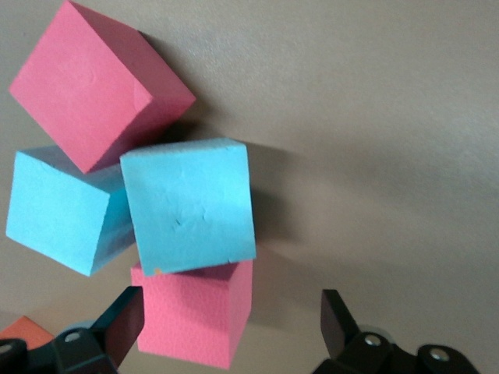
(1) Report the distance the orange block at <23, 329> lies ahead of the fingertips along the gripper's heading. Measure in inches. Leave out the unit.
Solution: 4.4
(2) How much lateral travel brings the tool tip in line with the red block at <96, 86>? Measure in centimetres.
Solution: left: 6.6
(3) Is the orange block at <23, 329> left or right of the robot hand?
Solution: left
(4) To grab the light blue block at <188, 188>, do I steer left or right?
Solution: left
